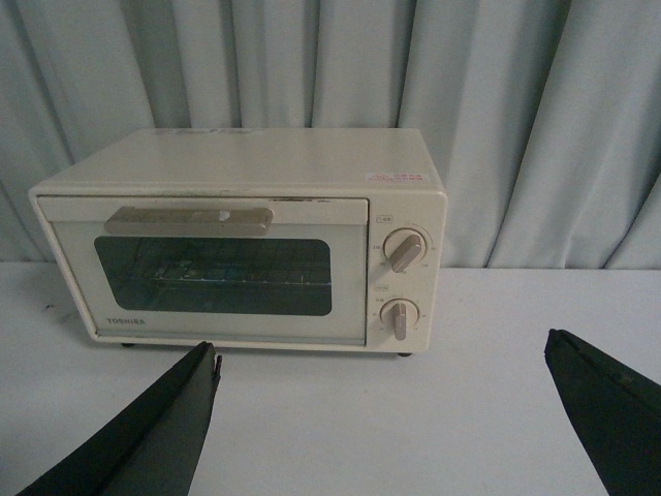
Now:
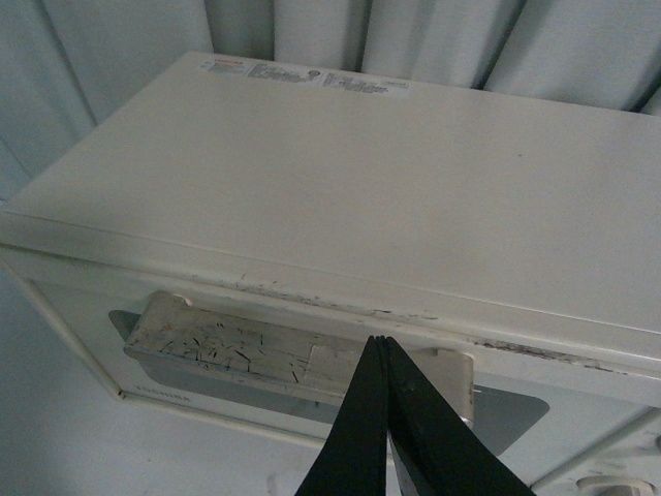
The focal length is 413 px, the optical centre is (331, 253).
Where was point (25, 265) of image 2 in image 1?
[52, 207]
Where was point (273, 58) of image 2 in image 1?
[190, 126]
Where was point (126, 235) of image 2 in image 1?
[105, 183]
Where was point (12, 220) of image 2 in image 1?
[48, 184]
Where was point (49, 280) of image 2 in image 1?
[63, 217]
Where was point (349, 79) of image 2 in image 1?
[233, 130]
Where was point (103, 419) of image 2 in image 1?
[83, 363]
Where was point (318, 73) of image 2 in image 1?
[215, 130]
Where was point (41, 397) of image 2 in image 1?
[37, 357]
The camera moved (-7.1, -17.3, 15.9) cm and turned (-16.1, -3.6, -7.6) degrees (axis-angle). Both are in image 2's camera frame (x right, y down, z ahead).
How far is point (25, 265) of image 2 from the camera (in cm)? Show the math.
Same point in image 1: (52, 207)
Lens distortion: small
Corrected for the turn = (52, 207) rotated by (16.1, 3.6, 7.6) degrees = (83, 49)
Disparity in y = 49 - 265 = -216 px
Pixels from centre = 49 - 253 = -204 px
Depth = (focal length * move down - pixels from centre * move ahead) / disparity = (413 * (-17.3) - (-204) * 15.9) / (-216) = (-7144.9 - (-3243.6)) / (-216) = -3901.3 / (-216) = 18.1 cm
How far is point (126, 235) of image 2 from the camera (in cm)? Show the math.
Same point in image 1: (105, 183)
Lens distortion: small
Corrected for the turn = (105, 183) rotated by (16.1, 3.6, 7.6) degrees = (136, 28)
Disparity in y = 28 - 235 = -207 px
Pixels from centre = 28 - 253 = -225 px
Depth = (focal length * move down - pixels from centre * move ahead) / disparity = (413 * (-17.3) - (-225) * 15.9) / (-207) = (-7144.9 - (-3577.5)) / (-207) = -3567.4 / (-207) = 17.2 cm
